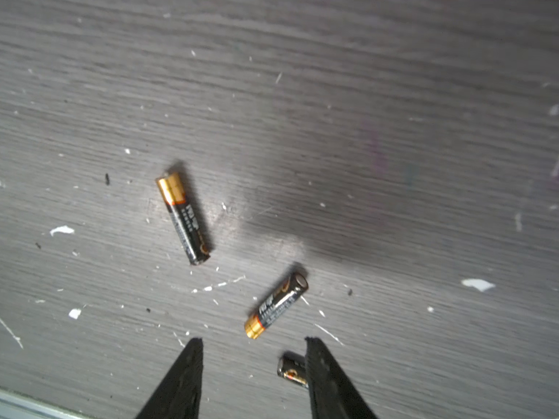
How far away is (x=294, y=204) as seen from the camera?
112mm

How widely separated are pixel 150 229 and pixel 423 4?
0.457 feet

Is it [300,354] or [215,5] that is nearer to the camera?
[215,5]

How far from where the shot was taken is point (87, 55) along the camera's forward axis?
9.3cm

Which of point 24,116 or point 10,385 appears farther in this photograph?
point 10,385

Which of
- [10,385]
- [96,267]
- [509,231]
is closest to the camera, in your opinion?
[509,231]

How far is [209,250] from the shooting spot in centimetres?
12.4

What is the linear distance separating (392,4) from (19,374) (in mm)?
336

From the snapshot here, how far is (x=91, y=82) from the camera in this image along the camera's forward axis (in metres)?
0.097

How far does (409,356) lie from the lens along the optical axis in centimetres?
14.1

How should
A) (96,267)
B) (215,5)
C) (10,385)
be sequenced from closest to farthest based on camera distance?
(215,5) < (96,267) < (10,385)

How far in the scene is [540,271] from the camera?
0.117 m

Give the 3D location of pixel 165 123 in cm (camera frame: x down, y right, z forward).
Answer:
(-3.5, -5.0, 10.1)

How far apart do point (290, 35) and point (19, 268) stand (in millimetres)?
199

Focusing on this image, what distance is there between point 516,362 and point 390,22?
16.4cm

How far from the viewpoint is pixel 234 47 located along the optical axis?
0.295 feet

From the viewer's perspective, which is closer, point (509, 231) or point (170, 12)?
point (170, 12)

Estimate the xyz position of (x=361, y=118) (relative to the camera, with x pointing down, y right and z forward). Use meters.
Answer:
(-0.032, 0.031, 0.097)

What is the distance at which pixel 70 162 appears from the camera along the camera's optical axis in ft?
0.363

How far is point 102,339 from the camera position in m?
0.158

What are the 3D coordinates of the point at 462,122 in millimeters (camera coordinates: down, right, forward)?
(-29, 66, 96)

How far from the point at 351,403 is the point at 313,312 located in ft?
0.233

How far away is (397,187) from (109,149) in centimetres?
12.8
